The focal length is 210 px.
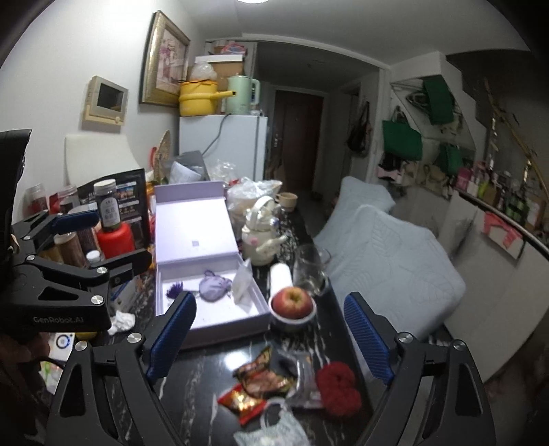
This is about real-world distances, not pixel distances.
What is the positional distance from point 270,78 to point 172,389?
3.817 meters

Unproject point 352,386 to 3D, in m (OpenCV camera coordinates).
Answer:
(0.137, 0.254, 0.264)

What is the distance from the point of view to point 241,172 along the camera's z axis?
119.1 cm

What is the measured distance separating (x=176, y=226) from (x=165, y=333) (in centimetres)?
54.0

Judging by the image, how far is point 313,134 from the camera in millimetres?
3633

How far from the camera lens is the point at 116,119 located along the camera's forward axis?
53.1cm

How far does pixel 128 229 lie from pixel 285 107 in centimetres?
381.4

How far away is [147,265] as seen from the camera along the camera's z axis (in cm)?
13.8

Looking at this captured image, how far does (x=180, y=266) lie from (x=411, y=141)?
6.791ft

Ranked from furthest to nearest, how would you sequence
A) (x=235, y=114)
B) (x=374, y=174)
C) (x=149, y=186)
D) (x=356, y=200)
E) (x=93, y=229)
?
(x=374, y=174) → (x=235, y=114) → (x=356, y=200) → (x=149, y=186) → (x=93, y=229)

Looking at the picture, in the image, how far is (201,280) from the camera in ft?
1.721

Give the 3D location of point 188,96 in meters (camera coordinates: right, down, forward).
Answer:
(-0.440, -0.746, 0.906)

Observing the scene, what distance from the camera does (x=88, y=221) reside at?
0.524 feet

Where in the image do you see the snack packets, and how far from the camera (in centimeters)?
(261,381), 27.2 centimeters

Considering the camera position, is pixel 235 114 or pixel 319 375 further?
pixel 235 114

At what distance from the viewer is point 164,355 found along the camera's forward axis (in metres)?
0.070

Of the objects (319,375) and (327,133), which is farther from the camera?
(327,133)

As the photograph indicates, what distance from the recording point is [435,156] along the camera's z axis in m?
1.722
